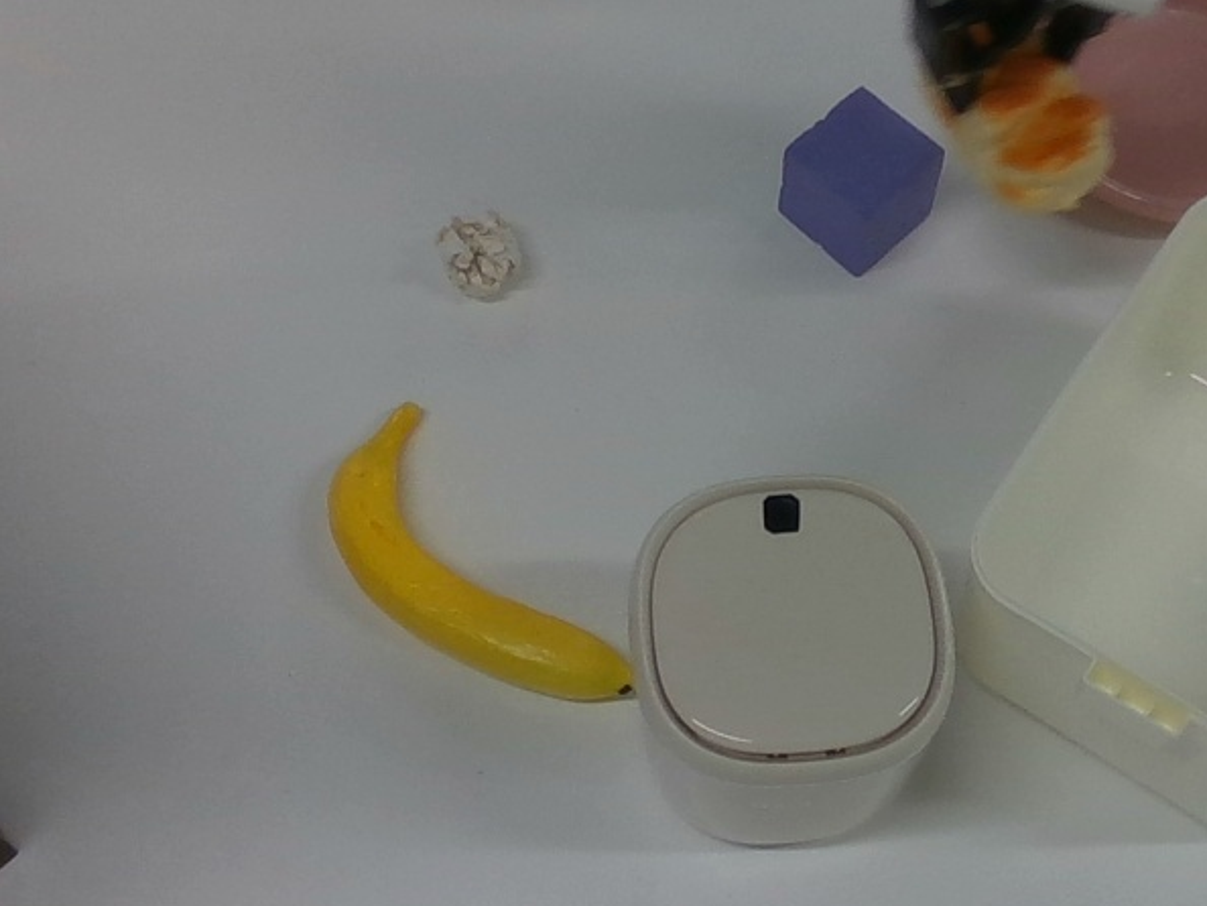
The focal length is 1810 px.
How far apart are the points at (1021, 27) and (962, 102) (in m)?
0.07
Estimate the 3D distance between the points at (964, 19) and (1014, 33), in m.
0.03
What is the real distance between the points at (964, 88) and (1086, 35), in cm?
6.1
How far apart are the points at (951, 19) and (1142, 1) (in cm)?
11.6
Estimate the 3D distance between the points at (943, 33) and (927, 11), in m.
0.01
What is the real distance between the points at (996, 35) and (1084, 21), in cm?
5.5
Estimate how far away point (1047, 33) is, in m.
0.86
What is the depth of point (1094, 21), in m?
0.81
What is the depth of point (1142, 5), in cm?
65.9
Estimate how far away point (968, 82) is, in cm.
82.9
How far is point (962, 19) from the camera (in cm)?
76.7
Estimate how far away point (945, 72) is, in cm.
80.3
